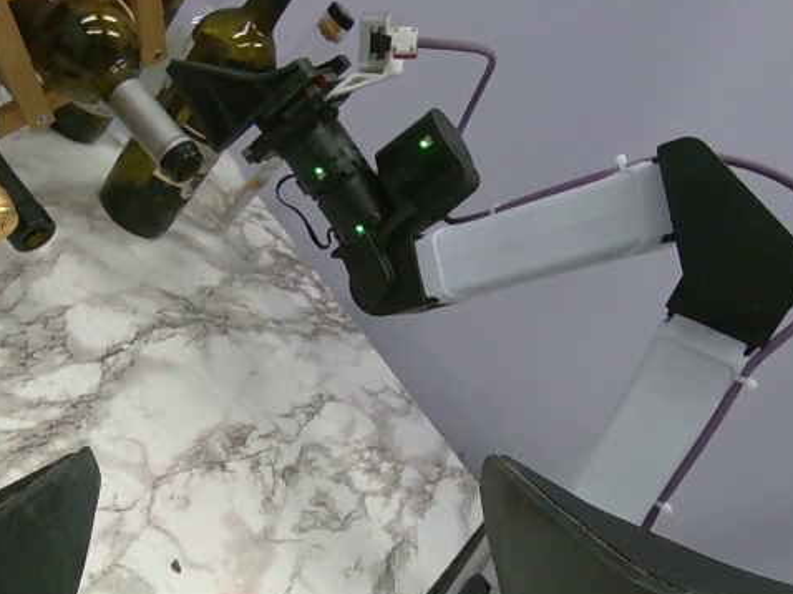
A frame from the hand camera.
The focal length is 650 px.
- Is the horizontal gap from the wine bottle @ (77, 30) to the right edge bigger than half the image width?
- yes
- Would the wine bottle @ (77, 30) sit on the left once the photo is rotated through 180 degrees?
- no
